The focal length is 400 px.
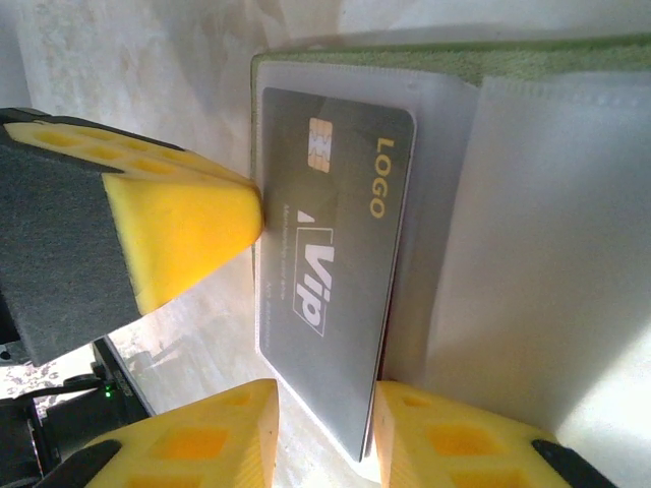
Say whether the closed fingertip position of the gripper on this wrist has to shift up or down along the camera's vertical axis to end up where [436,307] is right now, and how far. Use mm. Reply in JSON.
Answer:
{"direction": "up", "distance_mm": 23}

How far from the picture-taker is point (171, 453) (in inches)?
2.52

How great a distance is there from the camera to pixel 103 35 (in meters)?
0.22

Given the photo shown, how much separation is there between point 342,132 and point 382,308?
3.8 centimetres

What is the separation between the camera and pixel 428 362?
8.9 cm

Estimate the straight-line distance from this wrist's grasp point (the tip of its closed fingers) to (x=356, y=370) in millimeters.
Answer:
9

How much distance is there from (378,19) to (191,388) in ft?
0.73

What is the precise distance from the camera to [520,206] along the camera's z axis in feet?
0.23

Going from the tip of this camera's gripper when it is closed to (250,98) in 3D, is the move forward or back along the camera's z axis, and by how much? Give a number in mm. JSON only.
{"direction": "forward", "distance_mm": 32}

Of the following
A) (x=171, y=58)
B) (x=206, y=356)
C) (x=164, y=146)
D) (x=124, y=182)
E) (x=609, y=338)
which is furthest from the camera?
(x=206, y=356)

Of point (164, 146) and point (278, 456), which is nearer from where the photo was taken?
point (164, 146)

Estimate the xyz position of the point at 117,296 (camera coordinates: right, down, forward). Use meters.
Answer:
(-0.050, 0.011, 0.095)

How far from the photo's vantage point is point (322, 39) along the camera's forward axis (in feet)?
0.32

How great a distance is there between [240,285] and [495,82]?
0.389 ft

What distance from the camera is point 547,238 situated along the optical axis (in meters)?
0.07

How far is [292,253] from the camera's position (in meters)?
0.11

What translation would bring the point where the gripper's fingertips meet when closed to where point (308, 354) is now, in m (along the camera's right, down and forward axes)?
(-0.005, -0.006, 0.019)

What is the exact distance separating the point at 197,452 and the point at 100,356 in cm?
43.0

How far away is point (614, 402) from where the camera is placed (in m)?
0.07

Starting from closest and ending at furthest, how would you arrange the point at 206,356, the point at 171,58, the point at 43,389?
the point at 171,58 → the point at 206,356 → the point at 43,389

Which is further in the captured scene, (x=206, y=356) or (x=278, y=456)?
(x=206, y=356)

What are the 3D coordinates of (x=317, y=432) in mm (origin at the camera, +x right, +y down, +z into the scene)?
(-3, 64, 139)

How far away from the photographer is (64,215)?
0.09 metres

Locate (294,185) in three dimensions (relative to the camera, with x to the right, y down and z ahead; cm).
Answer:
(-0.8, -1.6, 10.1)

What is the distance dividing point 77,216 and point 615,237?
4.00 inches

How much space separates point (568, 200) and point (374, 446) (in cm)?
7.5

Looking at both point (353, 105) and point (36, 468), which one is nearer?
point (353, 105)
